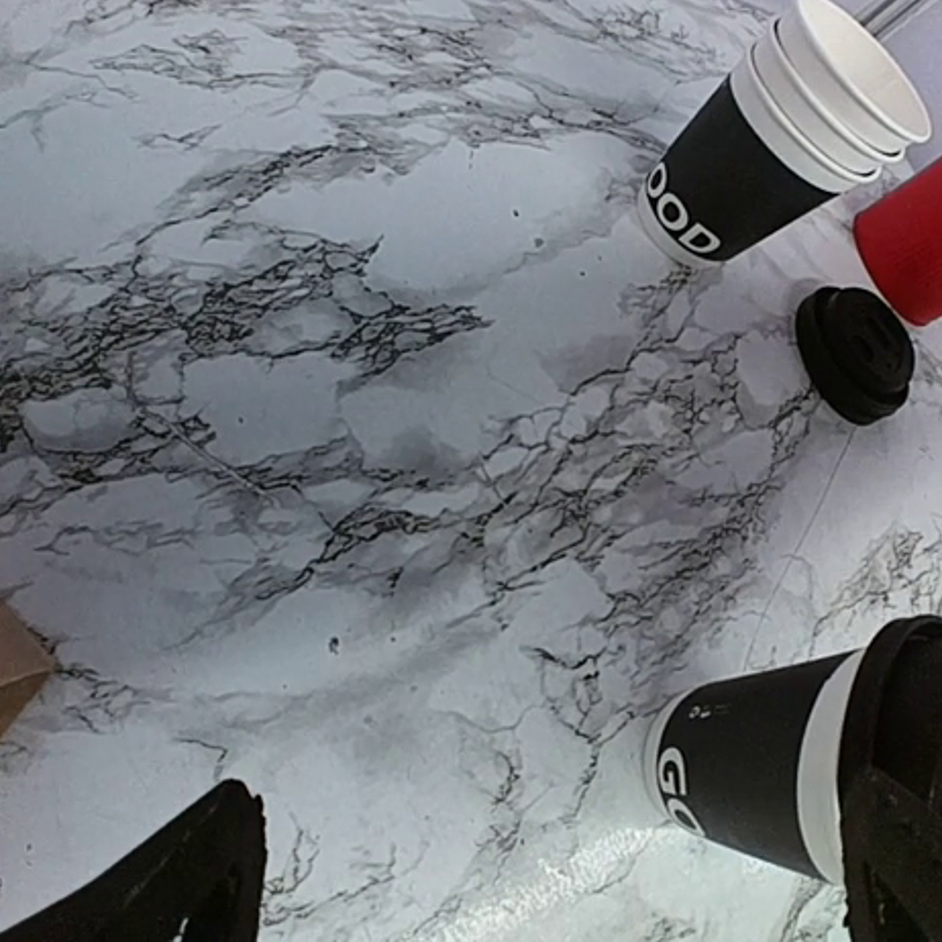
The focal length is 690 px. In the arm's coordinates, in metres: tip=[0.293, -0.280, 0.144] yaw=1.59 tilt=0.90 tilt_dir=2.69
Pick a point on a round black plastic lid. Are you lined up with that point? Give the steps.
Round black plastic lid: pixel (855, 349)
Spot straight below the gripper: (346, 754)
Gap right in the picture: about 0.264 m
Gap up in the picture: about 0.202 m
Picture right, in the arm's axes = (cos(yaw), sin(yaw)) = (cos(1.59), sin(1.59)) = (-0.019, 1.000)
Picture up, in the arm's axes = (-sin(yaw), cos(yaw)) = (-1.000, -0.019)
Move = gap right * picture right + gap up * picture up = 0.264 * (-0.019, 1.000) + 0.202 * (-1.000, -0.019) = (-0.207, 0.260) m
Target = tip + move = (0.293, -0.280) + (-0.207, 0.260) = (0.086, -0.020) m
Distance to move = sqrt((-0.207)^2 + 0.260^2) = 0.332 m
Lined up (within 0.02 m)? 0.332 >= 0.02, so no
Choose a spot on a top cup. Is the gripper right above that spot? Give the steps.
Top cup: pixel (861, 96)
Spot straight below the gripper: (346, 754)
Gap right in the picture: about 0.141 m
Gap up in the picture: about 0.230 m
Picture right, in the arm's axes = (cos(yaw), sin(yaw)) = (cos(1.59), sin(1.59)) = (-0.019, 1.000)
Picture up, in the arm's axes = (-sin(yaw), cos(yaw)) = (-1.000, -0.019)
Move = gap right * picture right + gap up * picture up = 0.141 * (-0.019, 1.000) + 0.230 * (-1.000, -0.019) = (-0.233, 0.137) m
Target = tip + move = (0.293, -0.280) + (-0.233, 0.137) = (0.060, -0.143) m
Distance to move = sqrt((-0.233)^2 + 0.137^2) = 0.270 m
Lined up (within 0.02 m)? 0.270 >= 0.02, so no
